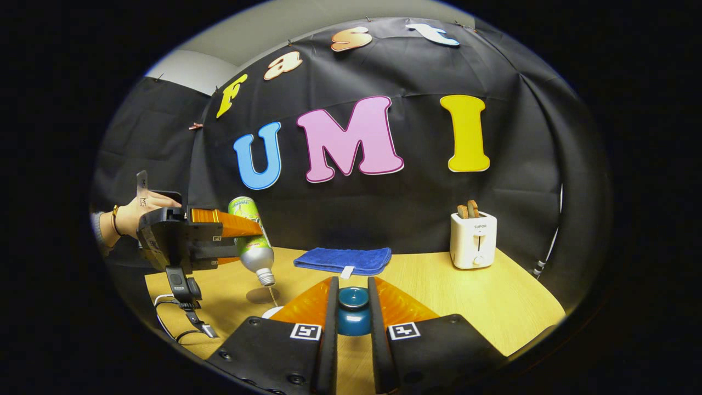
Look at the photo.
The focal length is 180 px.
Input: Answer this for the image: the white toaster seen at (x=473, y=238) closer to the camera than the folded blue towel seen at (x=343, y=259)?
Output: Yes.
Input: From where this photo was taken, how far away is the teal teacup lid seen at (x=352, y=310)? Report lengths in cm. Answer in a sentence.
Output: From the viewpoint of this photo, the teal teacup lid seen at (x=352, y=310) is 9.5 cm away.
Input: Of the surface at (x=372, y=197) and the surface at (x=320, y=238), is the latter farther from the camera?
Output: Yes.
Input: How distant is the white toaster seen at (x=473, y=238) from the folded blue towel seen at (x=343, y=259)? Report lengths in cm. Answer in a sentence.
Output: The vector from the folded blue towel seen at (x=343, y=259) to the white toaster seen at (x=473, y=238) has a length of 46.4 cm.
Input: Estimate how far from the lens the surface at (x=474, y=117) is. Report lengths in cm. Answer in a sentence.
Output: The range from the camera to the surface at (x=474, y=117) is 42.0 cm.
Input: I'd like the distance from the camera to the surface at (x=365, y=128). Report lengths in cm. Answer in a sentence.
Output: From the lens, the surface at (x=365, y=128) is about 58.9 cm away.
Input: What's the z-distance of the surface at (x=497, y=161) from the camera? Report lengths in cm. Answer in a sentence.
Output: As far as I can tell, the surface at (x=497, y=161) is 43.6 cm from the camera.
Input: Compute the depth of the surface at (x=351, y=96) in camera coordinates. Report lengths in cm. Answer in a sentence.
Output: Along the camera's viewing axis, the surface at (x=351, y=96) is 58.7 cm out.
